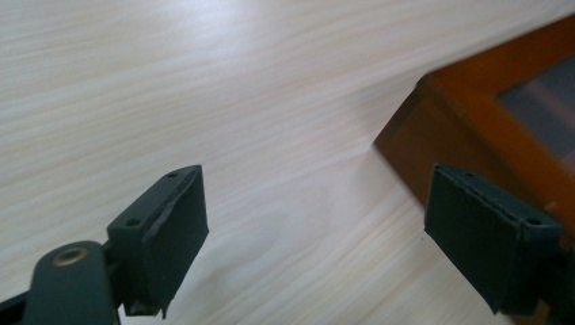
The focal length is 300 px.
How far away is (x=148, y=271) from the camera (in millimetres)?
62

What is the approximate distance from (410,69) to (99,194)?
224 millimetres

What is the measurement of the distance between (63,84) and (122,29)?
5.7 centimetres

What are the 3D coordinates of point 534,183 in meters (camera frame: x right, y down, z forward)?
(0.099, 0.008, 0.117)

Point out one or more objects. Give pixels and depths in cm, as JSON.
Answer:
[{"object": "box", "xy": [475, 129], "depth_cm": 12.7}]

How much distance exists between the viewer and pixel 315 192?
16.5 cm

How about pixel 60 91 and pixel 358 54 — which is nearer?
pixel 60 91

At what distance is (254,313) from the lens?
13.2cm

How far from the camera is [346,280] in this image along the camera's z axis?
0.145 meters

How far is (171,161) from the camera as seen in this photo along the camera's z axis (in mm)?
160

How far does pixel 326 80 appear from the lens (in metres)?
0.207

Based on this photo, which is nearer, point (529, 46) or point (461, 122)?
point (461, 122)

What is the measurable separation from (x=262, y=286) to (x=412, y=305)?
0.247 ft

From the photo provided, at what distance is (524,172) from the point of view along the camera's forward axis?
0.389ft

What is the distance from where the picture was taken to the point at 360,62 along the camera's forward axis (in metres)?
0.222

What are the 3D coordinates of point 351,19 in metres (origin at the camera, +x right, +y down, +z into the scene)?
(0.054, -0.120, 0.246)

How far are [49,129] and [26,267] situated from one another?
0.072m

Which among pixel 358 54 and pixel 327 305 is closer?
pixel 327 305
